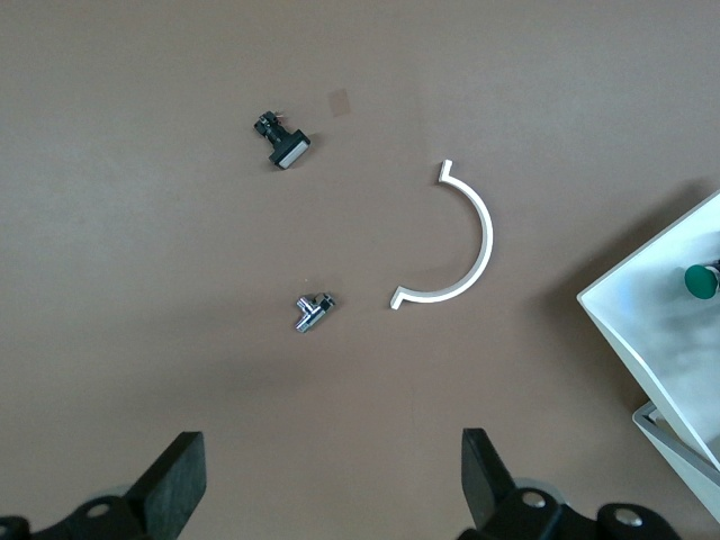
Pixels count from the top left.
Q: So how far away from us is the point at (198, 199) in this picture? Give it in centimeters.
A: Along the camera's viewing axis, the point at (198, 199) is 54.9 centimeters out.
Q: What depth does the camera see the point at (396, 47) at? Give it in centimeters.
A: From the viewpoint of this photo, the point at (396, 47) is 51.6 centimeters away.
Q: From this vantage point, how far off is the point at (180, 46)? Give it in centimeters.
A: The z-distance from the camera to the point at (180, 46) is 51.9 centimeters.
